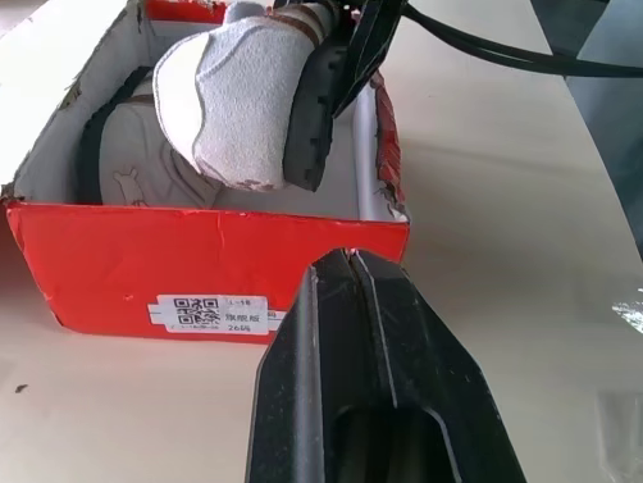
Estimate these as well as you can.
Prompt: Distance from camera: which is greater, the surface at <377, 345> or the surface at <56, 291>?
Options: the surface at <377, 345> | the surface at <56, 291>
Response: the surface at <56, 291>

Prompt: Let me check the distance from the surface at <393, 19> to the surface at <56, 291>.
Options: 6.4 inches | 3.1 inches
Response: 6.4 inches

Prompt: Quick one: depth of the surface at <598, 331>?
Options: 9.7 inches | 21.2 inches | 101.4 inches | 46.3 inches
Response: 9.7 inches

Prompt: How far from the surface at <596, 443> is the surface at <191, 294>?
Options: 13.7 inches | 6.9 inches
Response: 6.9 inches

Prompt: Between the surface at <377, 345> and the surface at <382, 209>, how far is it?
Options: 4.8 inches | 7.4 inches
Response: 4.8 inches

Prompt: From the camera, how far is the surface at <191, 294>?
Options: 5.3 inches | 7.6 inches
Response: 7.6 inches

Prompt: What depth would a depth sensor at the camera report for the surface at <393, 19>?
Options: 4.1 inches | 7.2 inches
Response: 7.2 inches

